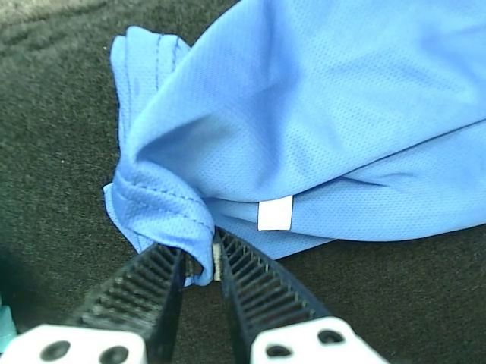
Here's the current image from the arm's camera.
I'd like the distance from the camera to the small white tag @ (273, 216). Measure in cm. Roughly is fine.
15cm
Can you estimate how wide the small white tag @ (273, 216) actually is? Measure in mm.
15mm
